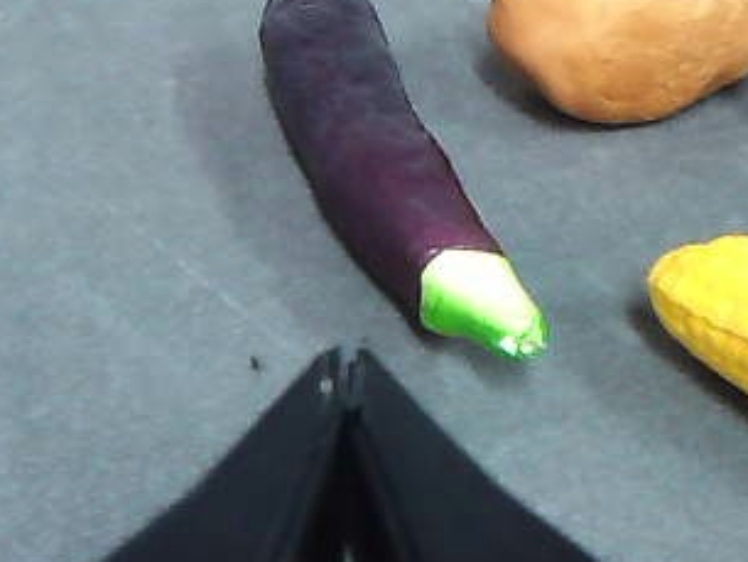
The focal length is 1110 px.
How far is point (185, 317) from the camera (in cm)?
29.4
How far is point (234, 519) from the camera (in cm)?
9.0
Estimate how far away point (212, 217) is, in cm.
32.8
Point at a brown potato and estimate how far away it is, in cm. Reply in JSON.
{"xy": [629, 18], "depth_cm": 33.2}
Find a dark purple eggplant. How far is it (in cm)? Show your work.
Position in the image: (378, 170)
Edges: (325, 213), (442, 149)
Size in the image = sqrt((442 - 325)^2 + (213 - 149)^2) = 133 px
Physical size ≈ 3.7 cm
Depth = focal length * physical size / size in the image = 1110 * 3.7 / 133 = 30.9 cm
